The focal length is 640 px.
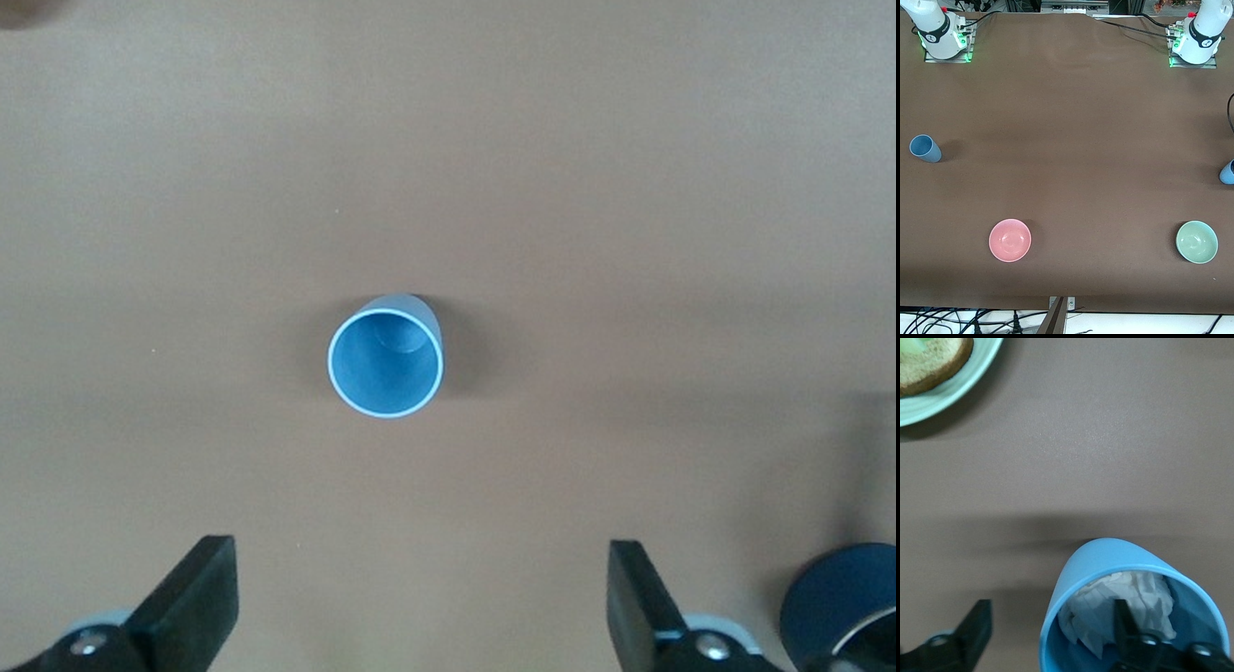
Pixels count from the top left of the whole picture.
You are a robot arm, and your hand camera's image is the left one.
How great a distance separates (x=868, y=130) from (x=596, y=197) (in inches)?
8.49

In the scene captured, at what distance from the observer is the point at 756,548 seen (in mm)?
578

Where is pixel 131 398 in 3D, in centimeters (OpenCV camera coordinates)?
(-27.8, 5.5, 56.5)

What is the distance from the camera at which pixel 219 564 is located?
143 millimetres

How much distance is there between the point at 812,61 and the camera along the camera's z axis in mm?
460

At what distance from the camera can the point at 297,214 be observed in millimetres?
513

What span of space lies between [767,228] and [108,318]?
21.75 inches

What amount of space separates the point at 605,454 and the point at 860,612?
0.235 meters

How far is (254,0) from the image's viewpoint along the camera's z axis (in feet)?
1.540

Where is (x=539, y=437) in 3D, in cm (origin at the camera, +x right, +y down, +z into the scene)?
(8.2, 8.9, 55.7)

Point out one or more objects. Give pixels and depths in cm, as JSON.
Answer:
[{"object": "empty cup", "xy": [386, 354], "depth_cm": 52.6}]

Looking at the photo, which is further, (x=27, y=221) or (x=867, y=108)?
(x=27, y=221)

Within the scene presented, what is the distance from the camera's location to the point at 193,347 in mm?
550

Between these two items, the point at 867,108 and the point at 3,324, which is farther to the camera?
the point at 3,324

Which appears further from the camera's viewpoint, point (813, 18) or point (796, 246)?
point (796, 246)

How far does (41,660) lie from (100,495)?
0.560m

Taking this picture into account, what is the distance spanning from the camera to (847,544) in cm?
57.3

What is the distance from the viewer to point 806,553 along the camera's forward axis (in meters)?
0.578
